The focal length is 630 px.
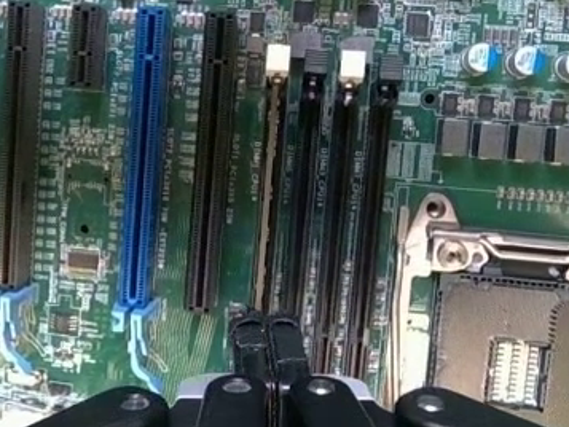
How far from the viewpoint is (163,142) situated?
191mm

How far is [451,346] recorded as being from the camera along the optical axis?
19.8 cm

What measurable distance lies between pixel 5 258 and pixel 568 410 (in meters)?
0.175

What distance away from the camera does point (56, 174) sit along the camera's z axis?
0.194m

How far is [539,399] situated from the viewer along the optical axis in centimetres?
20.0

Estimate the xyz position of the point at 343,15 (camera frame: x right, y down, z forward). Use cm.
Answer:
(1.7, -5.9, 18.4)

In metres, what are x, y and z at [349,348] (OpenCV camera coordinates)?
(0.019, 0.040, 0.197)

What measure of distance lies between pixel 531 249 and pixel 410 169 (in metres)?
0.042

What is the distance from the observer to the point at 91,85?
0.598 ft

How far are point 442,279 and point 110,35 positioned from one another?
0.409ft

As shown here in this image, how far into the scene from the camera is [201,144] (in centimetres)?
18.3

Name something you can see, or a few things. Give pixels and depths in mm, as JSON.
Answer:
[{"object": "processor socket", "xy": [525, 325], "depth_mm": 196}, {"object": "ram", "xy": [270, 184], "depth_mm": 188}]

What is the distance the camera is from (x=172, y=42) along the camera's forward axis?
0.615 ft

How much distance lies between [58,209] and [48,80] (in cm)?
4.1

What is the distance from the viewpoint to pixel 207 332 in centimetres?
20.0
